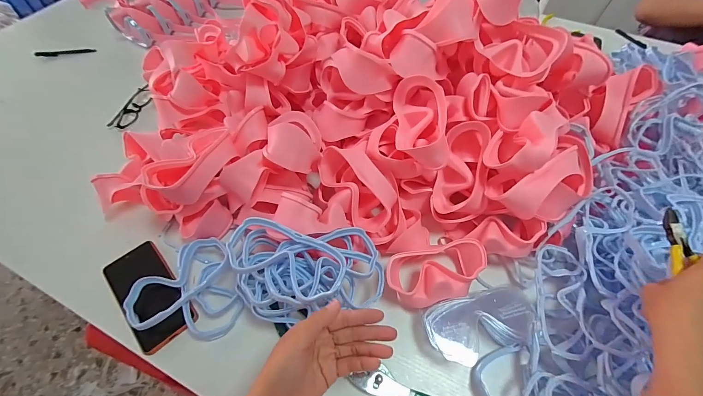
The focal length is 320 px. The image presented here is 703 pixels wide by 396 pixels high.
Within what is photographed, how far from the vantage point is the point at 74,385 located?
3.622 feet

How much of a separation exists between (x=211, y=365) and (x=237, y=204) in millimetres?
300

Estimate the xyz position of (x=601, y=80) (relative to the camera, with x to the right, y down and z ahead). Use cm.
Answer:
(40.1, -18.8, 50.5)

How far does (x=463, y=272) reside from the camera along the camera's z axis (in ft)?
1.59

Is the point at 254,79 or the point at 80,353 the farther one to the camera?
the point at 80,353

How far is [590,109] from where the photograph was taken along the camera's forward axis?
0.56 meters

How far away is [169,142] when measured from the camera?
1.555 feet

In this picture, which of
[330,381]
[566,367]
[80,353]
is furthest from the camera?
[80,353]

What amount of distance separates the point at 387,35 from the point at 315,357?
457 mm

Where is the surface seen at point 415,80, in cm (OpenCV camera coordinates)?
(9.5, -17.4, 46.8)

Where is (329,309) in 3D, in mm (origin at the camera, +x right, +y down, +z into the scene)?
(-21, 108, 308)

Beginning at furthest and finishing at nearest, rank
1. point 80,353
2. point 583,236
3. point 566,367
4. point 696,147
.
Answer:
point 80,353
point 696,147
point 583,236
point 566,367

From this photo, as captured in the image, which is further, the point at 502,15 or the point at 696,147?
the point at 696,147

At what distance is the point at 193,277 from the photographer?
0.49 m

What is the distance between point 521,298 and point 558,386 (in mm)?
107

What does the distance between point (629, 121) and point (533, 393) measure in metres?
0.47

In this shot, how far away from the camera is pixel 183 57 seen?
55.5 centimetres

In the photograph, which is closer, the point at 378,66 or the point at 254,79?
the point at 378,66

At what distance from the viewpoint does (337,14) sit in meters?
0.55

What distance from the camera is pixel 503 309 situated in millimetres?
417

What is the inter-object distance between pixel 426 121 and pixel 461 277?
234 millimetres

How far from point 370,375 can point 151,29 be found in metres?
0.94

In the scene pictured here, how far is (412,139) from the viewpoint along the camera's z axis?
486 mm
